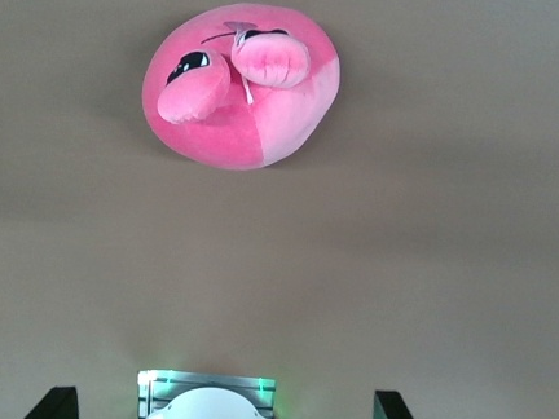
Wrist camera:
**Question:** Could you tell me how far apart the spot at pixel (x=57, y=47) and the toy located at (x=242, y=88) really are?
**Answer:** Approx. 9.9 inches

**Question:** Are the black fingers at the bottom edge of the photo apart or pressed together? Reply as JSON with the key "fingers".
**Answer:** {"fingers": "apart"}

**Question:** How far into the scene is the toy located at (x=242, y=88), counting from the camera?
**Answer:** Approx. 15.1 inches

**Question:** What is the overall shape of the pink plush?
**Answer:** The pink plush has a rounded, roughly oval body.

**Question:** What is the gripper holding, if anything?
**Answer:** Nothing

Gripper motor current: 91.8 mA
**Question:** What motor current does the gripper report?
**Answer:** 91.8 mA

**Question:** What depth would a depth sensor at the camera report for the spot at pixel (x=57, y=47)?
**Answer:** Approx. 20.2 inches

